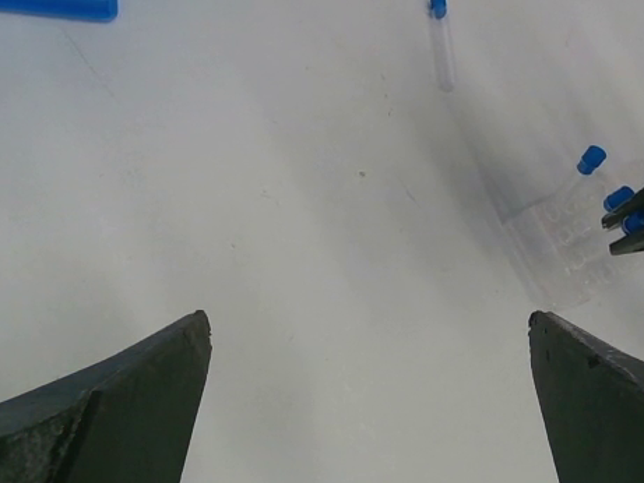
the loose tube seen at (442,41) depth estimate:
44 cm
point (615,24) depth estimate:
53 cm
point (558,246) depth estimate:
41 cm
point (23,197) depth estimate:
31 cm
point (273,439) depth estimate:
30 cm
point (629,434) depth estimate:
9 cm
